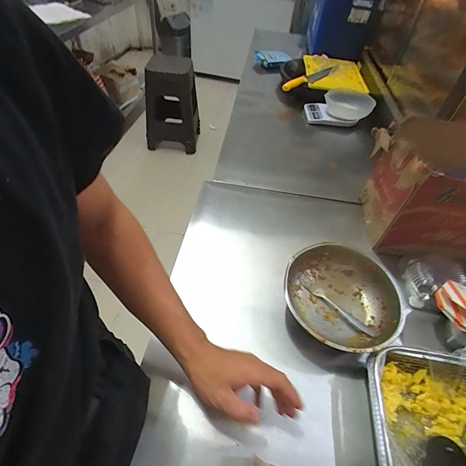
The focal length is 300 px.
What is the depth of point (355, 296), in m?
0.55
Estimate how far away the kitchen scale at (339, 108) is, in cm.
116.7
